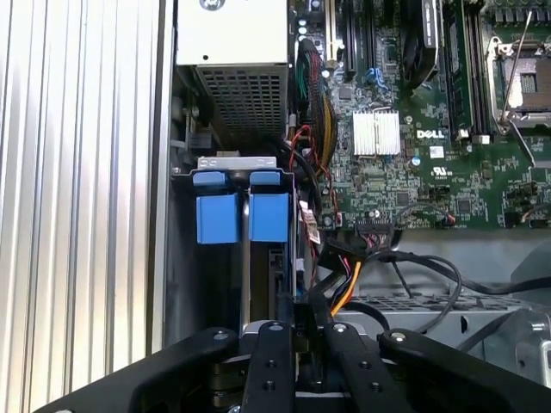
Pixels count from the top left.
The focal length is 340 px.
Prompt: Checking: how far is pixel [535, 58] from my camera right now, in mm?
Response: Around 336mm

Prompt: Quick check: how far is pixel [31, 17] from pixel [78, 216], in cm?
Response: Around 23.7cm

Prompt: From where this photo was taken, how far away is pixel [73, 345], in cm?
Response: Around 34.0cm

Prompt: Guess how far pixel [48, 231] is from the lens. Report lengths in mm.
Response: Around 353mm

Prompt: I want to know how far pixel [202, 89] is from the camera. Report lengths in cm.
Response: Around 21.6cm

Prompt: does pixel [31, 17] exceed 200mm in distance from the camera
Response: Yep

